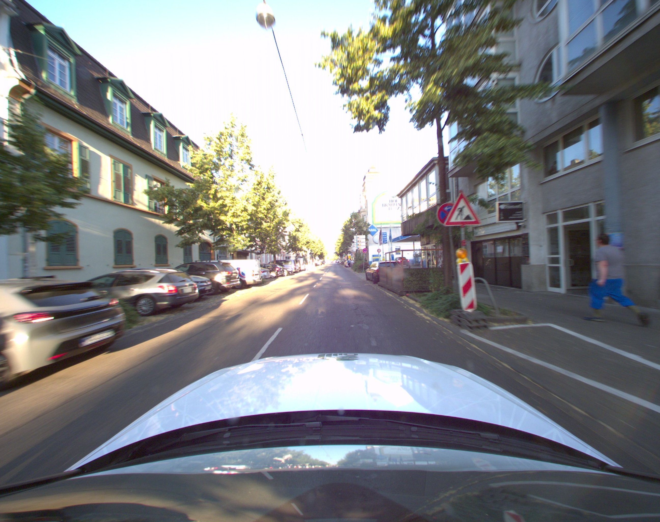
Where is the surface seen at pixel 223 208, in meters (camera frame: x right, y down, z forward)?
(-7.84, -3.53, 17.47)

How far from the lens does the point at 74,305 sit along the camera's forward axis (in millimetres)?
3902

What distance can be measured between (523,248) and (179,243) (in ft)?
63.3

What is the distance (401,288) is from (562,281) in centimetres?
541

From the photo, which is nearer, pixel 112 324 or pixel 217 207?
pixel 112 324

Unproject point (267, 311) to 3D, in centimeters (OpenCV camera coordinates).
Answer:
(-213, 162, 783)

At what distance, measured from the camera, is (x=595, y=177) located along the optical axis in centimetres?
742

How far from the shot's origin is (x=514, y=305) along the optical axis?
7026 mm

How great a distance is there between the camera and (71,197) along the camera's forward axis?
6.77 meters

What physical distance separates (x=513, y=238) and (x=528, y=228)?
4.58 feet

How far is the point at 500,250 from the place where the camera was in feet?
37.1

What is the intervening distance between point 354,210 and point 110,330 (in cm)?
3946

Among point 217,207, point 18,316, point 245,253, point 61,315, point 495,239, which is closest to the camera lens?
point 18,316

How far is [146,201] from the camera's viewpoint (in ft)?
53.9

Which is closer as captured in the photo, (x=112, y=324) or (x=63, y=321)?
(x=63, y=321)

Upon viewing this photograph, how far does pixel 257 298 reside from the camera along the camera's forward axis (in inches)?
450

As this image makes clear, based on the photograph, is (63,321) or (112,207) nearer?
(63,321)

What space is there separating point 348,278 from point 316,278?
2987 millimetres

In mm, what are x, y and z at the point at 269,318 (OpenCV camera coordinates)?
(-1824, 1626, 6937)

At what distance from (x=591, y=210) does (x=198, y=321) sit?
12.3 meters

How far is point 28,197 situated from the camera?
5536 mm

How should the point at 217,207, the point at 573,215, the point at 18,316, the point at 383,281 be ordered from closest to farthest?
the point at 18,316, the point at 573,215, the point at 383,281, the point at 217,207

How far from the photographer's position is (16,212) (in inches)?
227
